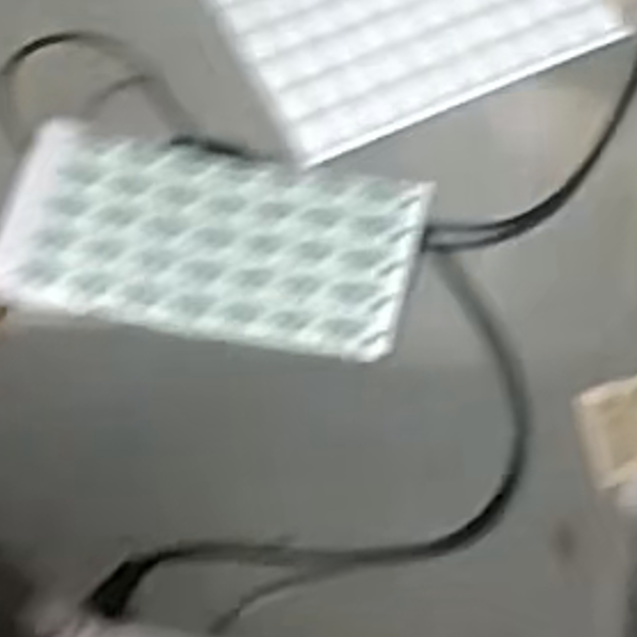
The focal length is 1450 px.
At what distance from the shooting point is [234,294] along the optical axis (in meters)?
0.758

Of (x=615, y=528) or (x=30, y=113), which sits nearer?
(x=615, y=528)

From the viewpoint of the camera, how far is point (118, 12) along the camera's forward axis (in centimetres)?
97.7

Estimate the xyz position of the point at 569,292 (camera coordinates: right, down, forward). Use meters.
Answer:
(0.126, -0.013, 0.718)

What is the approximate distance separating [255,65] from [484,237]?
18.0cm

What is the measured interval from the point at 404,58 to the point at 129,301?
0.220m

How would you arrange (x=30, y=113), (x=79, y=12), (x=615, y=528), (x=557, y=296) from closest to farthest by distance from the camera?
1. (x=615, y=528)
2. (x=557, y=296)
3. (x=30, y=113)
4. (x=79, y=12)

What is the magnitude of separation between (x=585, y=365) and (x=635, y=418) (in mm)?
52

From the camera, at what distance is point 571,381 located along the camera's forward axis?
0.689 m

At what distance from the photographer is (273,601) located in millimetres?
676

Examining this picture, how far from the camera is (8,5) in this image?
976 millimetres

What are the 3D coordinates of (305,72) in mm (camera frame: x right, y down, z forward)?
(-7, -144, 845)

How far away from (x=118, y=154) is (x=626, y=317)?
30.1 cm

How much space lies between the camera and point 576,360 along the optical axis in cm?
69.2

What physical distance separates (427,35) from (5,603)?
0.457 meters

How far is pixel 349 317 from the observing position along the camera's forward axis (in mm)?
740

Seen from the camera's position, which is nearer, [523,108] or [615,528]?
[615,528]

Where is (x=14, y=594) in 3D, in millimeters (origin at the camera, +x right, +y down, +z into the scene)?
(-106, 97, 527)

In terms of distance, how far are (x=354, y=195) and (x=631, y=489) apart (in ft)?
0.778

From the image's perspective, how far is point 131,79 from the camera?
2.827 ft

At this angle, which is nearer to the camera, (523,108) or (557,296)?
(557,296)

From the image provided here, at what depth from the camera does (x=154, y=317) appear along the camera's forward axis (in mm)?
755

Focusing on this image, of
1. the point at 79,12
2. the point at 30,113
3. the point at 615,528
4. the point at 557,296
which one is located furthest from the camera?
the point at 79,12
